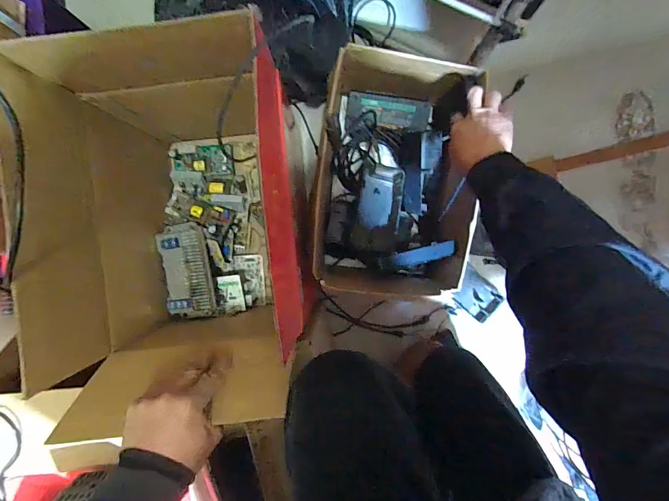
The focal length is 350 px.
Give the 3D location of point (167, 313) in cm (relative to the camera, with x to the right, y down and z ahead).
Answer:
(-30.9, 11.7, 64.1)

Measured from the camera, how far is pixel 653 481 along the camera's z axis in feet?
0.618

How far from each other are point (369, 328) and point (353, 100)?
0.492m

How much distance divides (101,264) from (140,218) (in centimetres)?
14.5

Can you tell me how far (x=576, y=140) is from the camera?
0.778m

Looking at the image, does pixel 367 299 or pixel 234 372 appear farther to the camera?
pixel 367 299

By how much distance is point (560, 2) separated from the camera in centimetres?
76.1

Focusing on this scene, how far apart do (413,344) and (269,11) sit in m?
0.776

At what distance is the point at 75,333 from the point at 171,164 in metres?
0.385

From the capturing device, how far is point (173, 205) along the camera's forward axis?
0.681 metres

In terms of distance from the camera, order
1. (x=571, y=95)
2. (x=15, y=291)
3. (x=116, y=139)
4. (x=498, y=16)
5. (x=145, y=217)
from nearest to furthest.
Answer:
1. (x=15, y=291)
2. (x=498, y=16)
3. (x=116, y=139)
4. (x=145, y=217)
5. (x=571, y=95)

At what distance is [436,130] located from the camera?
68.2cm

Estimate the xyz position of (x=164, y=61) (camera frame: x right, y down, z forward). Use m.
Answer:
(-0.195, -0.218, 0.399)

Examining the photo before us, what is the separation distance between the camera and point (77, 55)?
1.205ft

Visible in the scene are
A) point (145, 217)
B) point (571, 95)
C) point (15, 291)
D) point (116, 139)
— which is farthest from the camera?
point (571, 95)

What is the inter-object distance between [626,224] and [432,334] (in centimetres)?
49.0

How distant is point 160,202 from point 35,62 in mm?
335

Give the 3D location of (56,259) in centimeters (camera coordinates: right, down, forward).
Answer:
(-33.7, 1.1, 42.1)

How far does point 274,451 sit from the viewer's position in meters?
0.465

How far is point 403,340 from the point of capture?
2.597ft

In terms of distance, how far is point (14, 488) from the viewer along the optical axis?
536 mm

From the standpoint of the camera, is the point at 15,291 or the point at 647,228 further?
the point at 647,228
